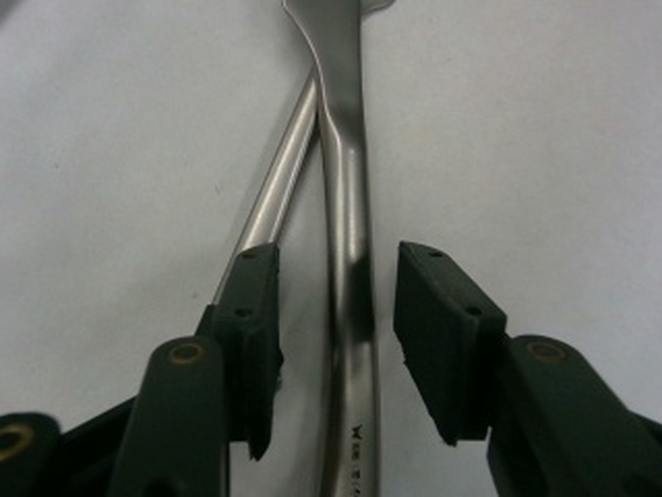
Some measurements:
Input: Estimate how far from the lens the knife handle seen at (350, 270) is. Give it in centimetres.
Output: approx. 11.3cm
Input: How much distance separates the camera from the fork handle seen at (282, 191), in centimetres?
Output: approx. 11.5cm
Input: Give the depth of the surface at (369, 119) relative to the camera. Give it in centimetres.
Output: approx. 11.9cm
